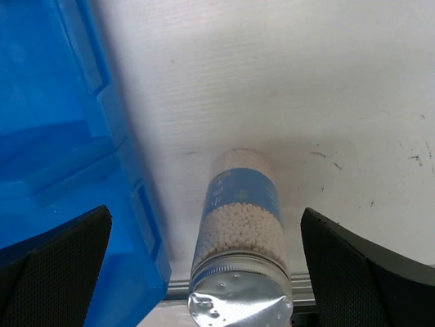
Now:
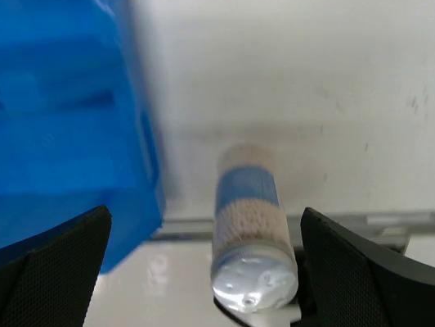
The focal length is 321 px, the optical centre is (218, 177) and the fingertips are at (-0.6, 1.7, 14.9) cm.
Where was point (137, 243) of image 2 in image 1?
[143, 315]
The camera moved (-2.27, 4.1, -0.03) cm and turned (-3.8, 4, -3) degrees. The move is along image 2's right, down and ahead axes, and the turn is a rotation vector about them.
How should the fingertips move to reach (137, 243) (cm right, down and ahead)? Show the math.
Same point in image 1: (143, 315)
Lens distortion: small
With the camera's turn undone = (143, 315) rotated by (3.8, -4, 3) degrees = (115, 288)
Shift in y = 288 - 243 = 45 px
Pixels from centre = 288 - 177 = 111 px
Depth = (focal length · move down - pixels from centre · move ahead) / shift = (321 · 4.1 - 111 · (-0.03)) / 45 = (1316.1 - (-3.33)) / 45 = 1319.43 / 45 = 29.3 cm
Right of the camera = (x - centre x) · depth / focal length = (137 - 218) · 29.3 / 321 = -7.4 cm
Down from the camera = (y - centre y) · depth / focal length = (243 - 177) · 29.3 / 321 = 6.0 cm
Offset = (right, down, depth) - fingertips = (-7.4, 6.0, 29.3) - (-0.6, 1.7, 14.9) = (-6.8, 4.3, 14.4) cm
Between the fingers? no
